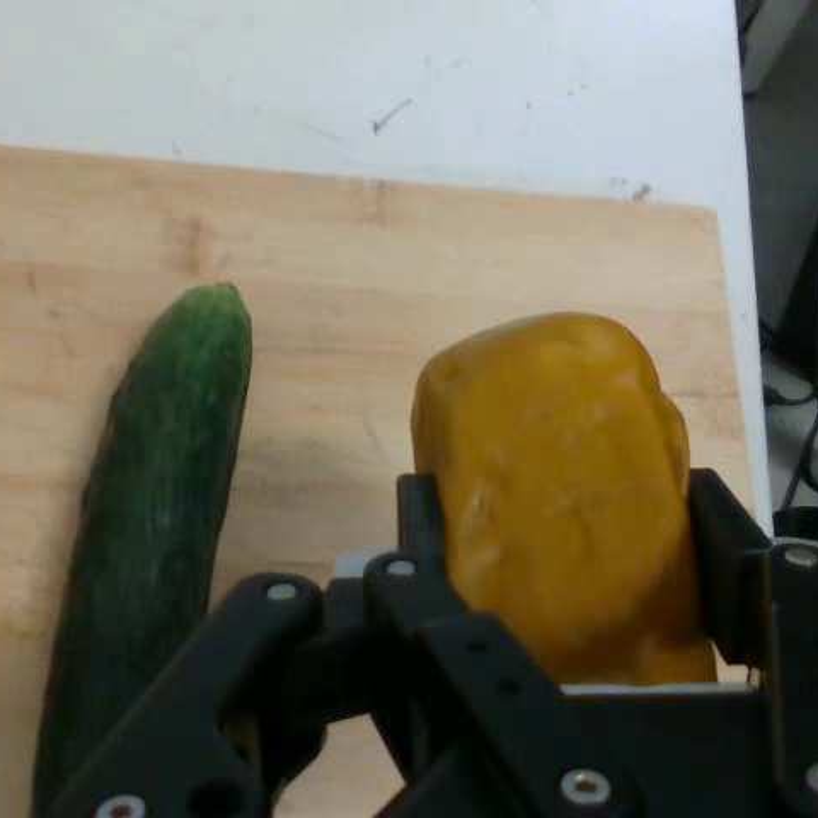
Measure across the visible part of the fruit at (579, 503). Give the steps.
Real size ≈ 4.4 cm
Edge pixels: (445, 519), (689, 490)
Apparent size = √((689 - 445)² + (519 - 490)²) = 246 px
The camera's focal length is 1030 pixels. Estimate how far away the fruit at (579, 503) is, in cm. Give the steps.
Depth = focal length · real size / apparent size = 1030 · 4.4 / 246 = 18.4 cm
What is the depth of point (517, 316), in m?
0.36
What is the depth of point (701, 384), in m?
0.36
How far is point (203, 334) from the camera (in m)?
0.30
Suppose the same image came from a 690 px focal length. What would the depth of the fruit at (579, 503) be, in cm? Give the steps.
Depth = focal length · real size / apparent size = 690 · 4.4 / 246 = 12.3 cm
